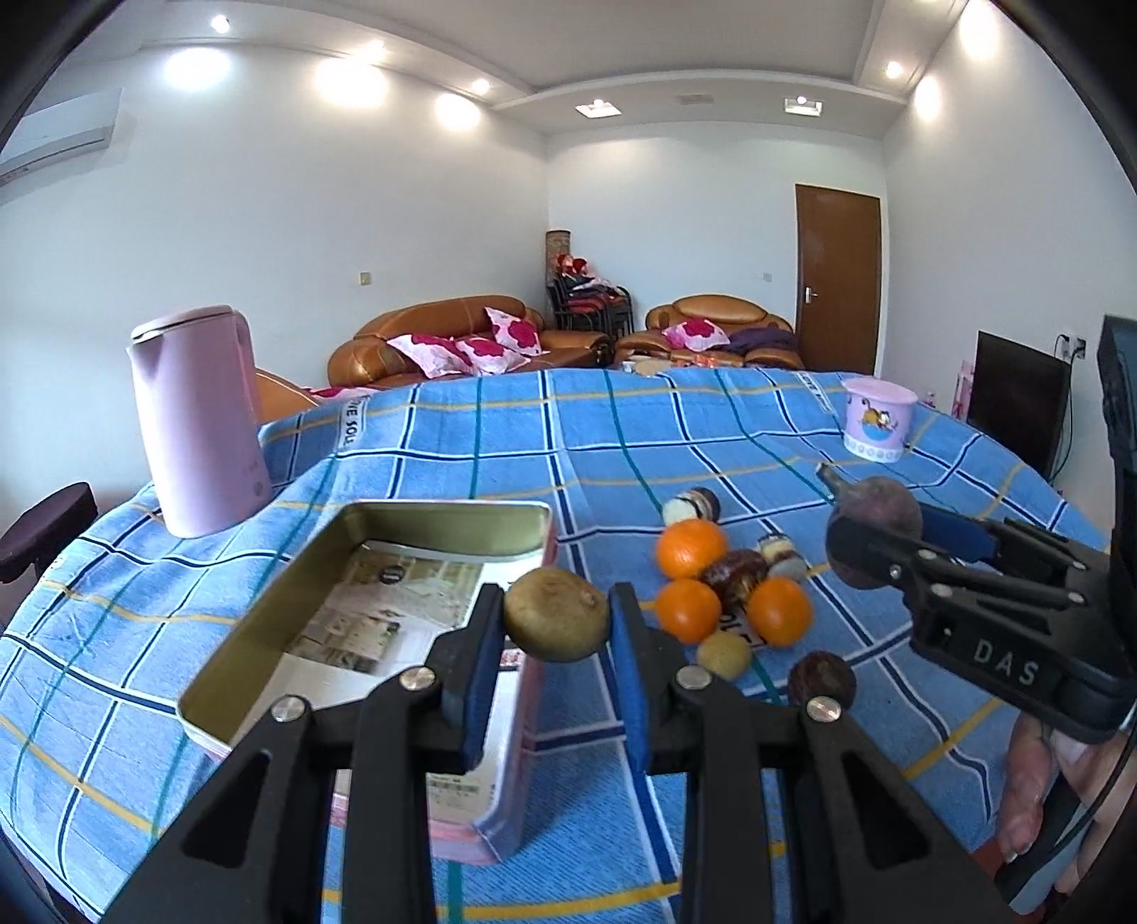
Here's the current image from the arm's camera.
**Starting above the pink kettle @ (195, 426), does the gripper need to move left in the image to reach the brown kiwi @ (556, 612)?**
no

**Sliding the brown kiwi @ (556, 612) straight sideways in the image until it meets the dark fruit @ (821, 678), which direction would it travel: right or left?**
right

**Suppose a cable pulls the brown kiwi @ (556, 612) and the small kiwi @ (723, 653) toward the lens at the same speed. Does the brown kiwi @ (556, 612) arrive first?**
yes

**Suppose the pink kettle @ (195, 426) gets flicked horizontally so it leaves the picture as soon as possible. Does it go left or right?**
left

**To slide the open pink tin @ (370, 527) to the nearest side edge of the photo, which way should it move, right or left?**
left

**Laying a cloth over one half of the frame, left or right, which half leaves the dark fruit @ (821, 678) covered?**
right

